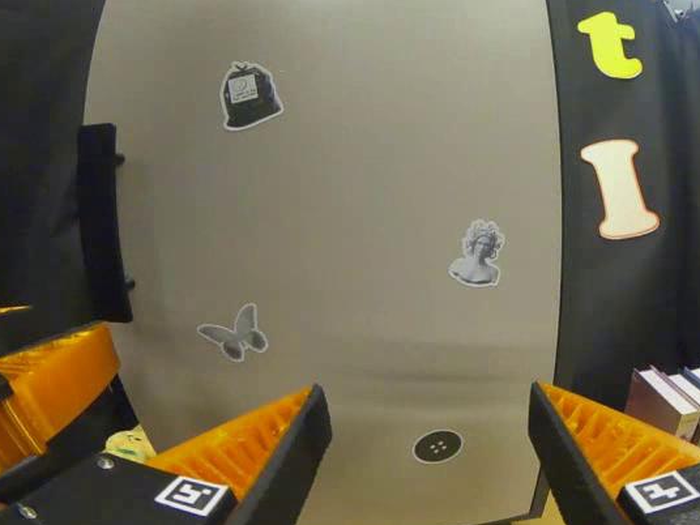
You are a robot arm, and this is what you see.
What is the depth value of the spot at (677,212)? The spot at (677,212) sits about 83.6 centimetres away.
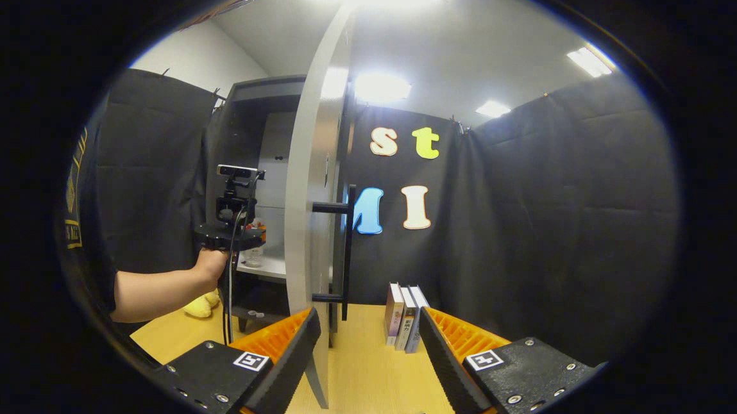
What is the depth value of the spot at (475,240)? The spot at (475,240) sits about 99.1 centimetres away.
